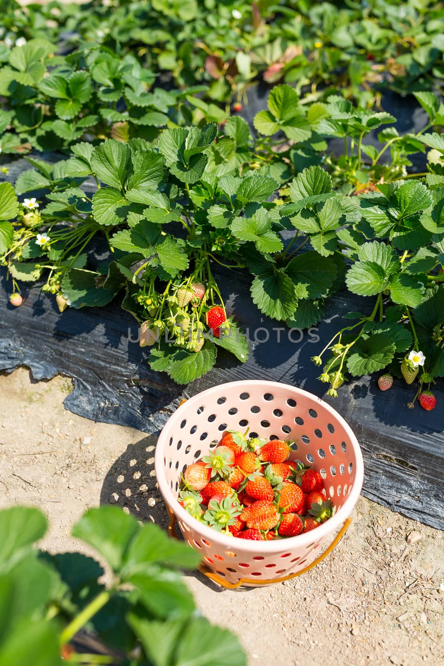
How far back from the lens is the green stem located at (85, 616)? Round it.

55 centimetres

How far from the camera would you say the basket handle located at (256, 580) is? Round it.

81 centimetres

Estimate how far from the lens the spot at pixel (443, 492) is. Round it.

91 centimetres

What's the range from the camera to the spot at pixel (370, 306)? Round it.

97 centimetres

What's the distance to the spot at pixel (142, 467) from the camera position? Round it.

99 centimetres

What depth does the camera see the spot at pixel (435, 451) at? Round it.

91 centimetres

